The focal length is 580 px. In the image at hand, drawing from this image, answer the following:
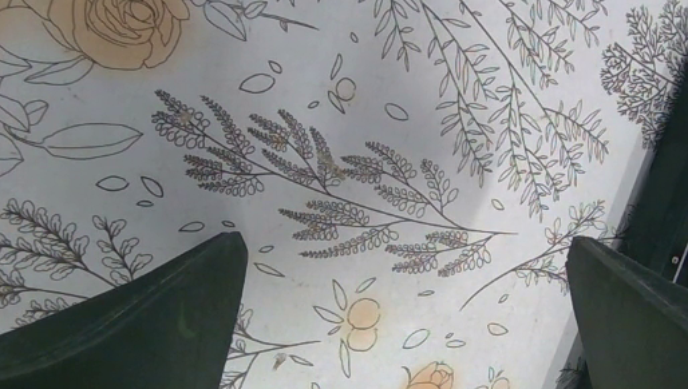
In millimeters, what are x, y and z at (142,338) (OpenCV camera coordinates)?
(-32, 23, 99)

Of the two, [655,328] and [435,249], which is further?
[435,249]

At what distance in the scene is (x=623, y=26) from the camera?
18.0 centimetres

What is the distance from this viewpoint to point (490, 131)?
17.4 centimetres

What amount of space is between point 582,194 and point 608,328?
0.088 metres

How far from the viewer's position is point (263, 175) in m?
0.155

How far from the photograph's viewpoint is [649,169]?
0.199 m

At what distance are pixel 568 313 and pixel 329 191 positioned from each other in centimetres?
10.4

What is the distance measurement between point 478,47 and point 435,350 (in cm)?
9.7

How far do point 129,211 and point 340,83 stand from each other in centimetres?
6.2

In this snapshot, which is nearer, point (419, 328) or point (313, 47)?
point (313, 47)

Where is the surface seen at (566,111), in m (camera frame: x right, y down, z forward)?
(0.073, -0.027, 0.181)

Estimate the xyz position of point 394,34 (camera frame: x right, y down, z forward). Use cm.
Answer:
(1.4, -4.4, 15.6)

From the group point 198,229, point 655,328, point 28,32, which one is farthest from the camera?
point 198,229

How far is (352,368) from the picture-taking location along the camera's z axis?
17.8 centimetres

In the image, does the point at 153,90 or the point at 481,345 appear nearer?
the point at 153,90

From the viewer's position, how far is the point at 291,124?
6.06 inches

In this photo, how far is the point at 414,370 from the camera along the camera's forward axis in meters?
0.186

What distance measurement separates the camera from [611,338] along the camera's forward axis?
112mm

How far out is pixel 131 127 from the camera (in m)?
0.143

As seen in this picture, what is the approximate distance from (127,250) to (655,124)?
0.175 m

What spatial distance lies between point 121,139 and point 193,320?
0.050 meters

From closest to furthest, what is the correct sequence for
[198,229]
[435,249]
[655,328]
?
[655,328]
[198,229]
[435,249]
